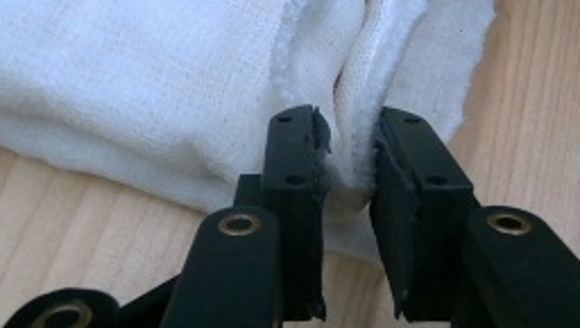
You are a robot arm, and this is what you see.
Camera distance of the cloth at (171,37)? Tell me briefly.
4.4 inches, roughly.
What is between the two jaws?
A raised fold of the white fabric is between the jaws.
please estimate depth for the spot at pixel (377,283)
Tell me briefly.
Depth: 4.5 inches.
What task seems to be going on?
The gripper seems to be grasping the cloth, perhaps to fold, unfold or move it.
Okay, the spot at pixel (53,32) versus the spot at pixel (393,236): which one's closer to the camera? Tell me briefly.
That would be the spot at pixel (393,236).
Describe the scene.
A black two-jaw gripper reaches in from the bottom of the view. A folded white cloth lies ahead of it on a light wooden surface, with part of a fold between the jaws.
The spot at pixel (465,240) — depth? Tell me briefly.
Around 2.9 inches.
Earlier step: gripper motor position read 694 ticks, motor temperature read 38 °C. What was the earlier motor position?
694 ticks
